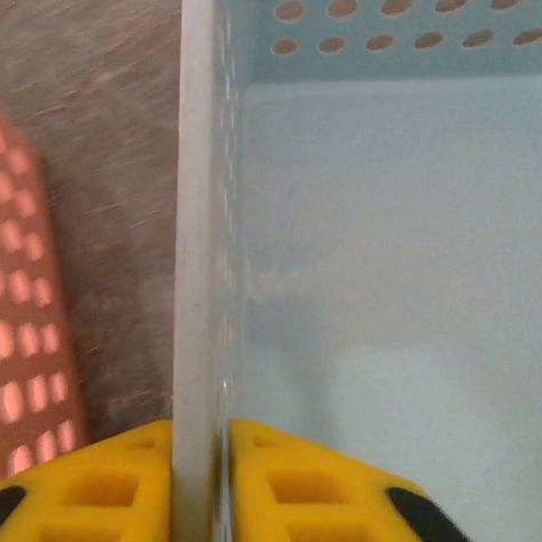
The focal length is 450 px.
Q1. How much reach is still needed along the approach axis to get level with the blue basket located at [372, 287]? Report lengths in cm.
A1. That'd be 6.5 centimetres.

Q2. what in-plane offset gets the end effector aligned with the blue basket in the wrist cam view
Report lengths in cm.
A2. Needs 5.6 centimetres right and 0.2 centimetres up to point at the blue basket.

